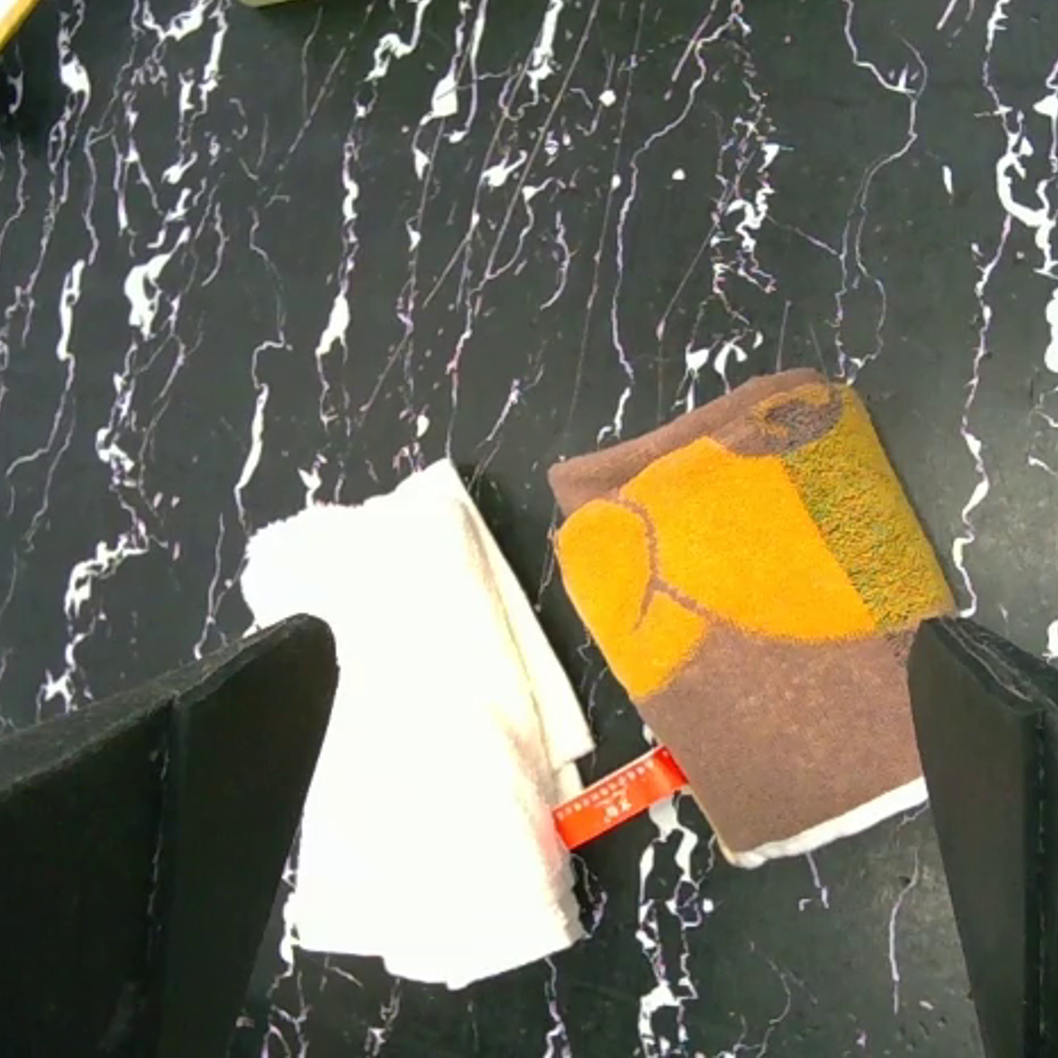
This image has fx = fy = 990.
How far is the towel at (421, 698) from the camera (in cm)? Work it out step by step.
Real size ≈ 17.5 cm
Edges: (394, 491), (460, 986)
Size in the image = √((460 - 394)² + (986 - 491)²) = 499 px
Distance from the camera = focal length × real size / size in the image = 990 × 17.5 / 499 = 34.7 cm
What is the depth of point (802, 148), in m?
0.362
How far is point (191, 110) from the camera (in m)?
0.484
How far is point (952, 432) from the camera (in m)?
0.334
